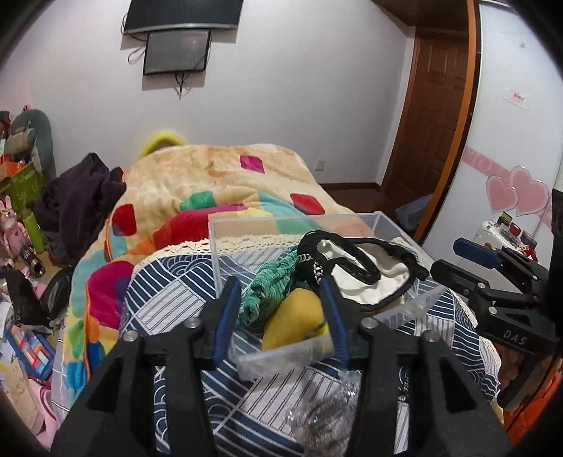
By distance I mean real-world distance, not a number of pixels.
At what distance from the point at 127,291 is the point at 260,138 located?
1.472m

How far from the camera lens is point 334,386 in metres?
0.161

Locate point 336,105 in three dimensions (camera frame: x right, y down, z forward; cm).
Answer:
(45.0, -101.4, 156.5)

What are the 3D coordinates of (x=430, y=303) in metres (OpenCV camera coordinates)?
(0.185, 0.095, 0.212)

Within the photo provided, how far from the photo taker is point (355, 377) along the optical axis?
17.1cm

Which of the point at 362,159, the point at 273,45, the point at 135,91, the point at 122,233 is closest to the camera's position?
the point at 122,233

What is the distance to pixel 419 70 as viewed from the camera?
137.5 cm

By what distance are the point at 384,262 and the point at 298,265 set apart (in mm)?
90

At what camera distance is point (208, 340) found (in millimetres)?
70

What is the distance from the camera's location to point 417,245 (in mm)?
248

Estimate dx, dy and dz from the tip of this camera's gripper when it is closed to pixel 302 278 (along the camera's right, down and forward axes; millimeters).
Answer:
(18, 12, 62)

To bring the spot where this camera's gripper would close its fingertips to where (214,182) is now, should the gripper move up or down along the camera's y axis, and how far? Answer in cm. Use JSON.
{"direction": "up", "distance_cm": 16.5}

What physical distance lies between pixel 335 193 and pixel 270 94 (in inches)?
44.40

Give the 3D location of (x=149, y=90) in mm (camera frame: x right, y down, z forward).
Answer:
(-821, -851, 952)

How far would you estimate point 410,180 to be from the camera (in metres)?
1.871

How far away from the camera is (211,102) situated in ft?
3.918

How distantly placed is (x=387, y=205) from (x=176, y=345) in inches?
90.96

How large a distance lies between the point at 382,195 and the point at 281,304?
7.880 ft

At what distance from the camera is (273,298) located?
169 millimetres

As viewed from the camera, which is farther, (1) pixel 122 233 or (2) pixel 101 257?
(1) pixel 122 233

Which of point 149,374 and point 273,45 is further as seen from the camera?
point 273,45

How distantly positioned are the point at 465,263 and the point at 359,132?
62.09 inches

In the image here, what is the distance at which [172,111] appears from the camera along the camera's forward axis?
1.112 meters

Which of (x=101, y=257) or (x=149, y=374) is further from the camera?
(x=101, y=257)

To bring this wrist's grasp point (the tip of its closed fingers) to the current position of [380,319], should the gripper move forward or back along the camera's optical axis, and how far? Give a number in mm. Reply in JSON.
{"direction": "forward", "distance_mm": 21}

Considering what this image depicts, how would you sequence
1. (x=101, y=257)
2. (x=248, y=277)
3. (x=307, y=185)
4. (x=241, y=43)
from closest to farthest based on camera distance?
1. (x=248, y=277)
2. (x=101, y=257)
3. (x=307, y=185)
4. (x=241, y=43)

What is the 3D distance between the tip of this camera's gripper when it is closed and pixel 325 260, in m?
0.068
